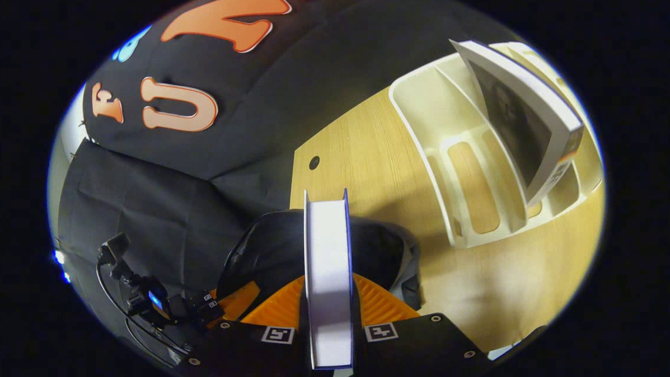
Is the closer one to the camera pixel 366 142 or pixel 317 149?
pixel 366 142

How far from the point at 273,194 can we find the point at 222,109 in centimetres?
64.1

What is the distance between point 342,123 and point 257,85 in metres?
0.313

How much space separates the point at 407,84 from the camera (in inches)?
8.29

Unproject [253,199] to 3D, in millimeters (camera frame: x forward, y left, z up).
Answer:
(1017, 472, -69)

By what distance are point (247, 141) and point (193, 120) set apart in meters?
0.247

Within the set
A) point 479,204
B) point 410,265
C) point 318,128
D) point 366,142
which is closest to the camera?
point 479,204

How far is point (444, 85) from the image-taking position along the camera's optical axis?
0.193 metres

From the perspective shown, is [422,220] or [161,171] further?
[161,171]

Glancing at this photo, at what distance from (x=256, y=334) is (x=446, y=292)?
1.050 ft

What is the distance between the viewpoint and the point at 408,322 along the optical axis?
0.202 ft

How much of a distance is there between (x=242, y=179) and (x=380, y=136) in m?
0.791

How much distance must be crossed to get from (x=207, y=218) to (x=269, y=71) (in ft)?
3.059

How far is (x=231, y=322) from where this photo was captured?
0.190 ft

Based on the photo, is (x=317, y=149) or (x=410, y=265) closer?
(x=410, y=265)

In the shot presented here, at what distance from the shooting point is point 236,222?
1.002 metres

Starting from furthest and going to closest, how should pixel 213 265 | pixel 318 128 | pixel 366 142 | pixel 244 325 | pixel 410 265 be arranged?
pixel 213 265 > pixel 318 128 > pixel 366 142 > pixel 410 265 > pixel 244 325

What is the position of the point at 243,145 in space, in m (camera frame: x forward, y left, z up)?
(0.693, 0.373, 0.206)

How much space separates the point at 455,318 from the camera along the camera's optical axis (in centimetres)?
19.5

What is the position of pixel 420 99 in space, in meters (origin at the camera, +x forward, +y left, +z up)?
(0.234, -0.130, 0.152)

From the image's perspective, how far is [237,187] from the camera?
3.187ft

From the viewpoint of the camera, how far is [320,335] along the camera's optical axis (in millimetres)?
99

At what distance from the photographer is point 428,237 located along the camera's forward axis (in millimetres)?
306
